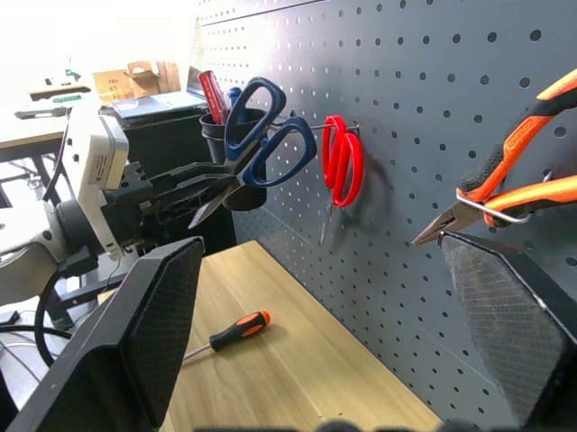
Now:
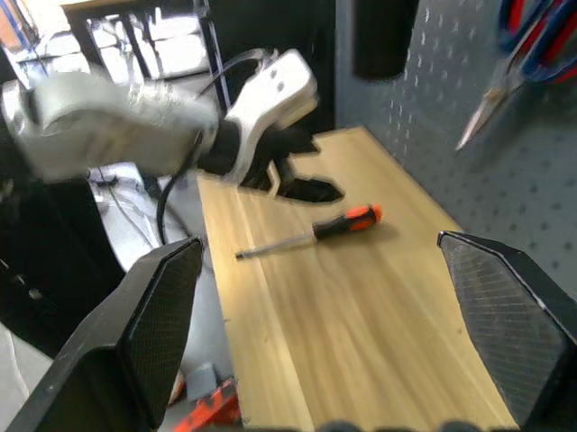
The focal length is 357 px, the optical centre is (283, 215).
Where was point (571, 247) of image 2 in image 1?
[401, 324]
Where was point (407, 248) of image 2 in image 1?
[294, 345]
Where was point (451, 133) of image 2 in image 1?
[313, 242]
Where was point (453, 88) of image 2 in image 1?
[306, 209]
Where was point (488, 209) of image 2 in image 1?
[349, 300]
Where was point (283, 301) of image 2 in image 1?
[182, 418]
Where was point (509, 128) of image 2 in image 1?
[344, 237]
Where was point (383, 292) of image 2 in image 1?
[274, 390]
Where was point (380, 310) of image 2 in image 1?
[272, 409]
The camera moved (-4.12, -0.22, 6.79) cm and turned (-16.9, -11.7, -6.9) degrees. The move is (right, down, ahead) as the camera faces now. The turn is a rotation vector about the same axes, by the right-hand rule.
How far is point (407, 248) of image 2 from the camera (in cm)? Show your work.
Match in image 1: (294, 345)
Lens distortion: small
Without the rotation = (294, 345) rotated by (16.9, 11.7, 6.9) degrees = (357, 241)
Parallax in x = 357 - 407 = -50 px
Pixels from centre = 357 - 283 = 74 px
Depth = (focal length · move right - pixels from centre · move ahead) / parallax = (357 · (-4.12) - 74 · 6.79) / (-50) = (-1470.84 - 502.46) / (-50) = -1973.3 / (-50) = 39.5 cm
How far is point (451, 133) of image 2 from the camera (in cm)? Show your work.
Match in image 1: (313, 242)
Lens distortion: small
Without the rotation = (313, 242) rotated by (16.9, 11.7, 6.9) degrees = (393, 143)
Parallax in x = 393 - 451 = -58 px
Pixels from centre = 393 - 283 = 110 px
Depth = (focal length · move right - pixels from centre · move ahead) / parallax = (357 · (-4.12) - 110 · 6.79) / (-58) = (-1470.84 - 746.9) / (-58) = -2217.74 / (-58) = 38.2 cm
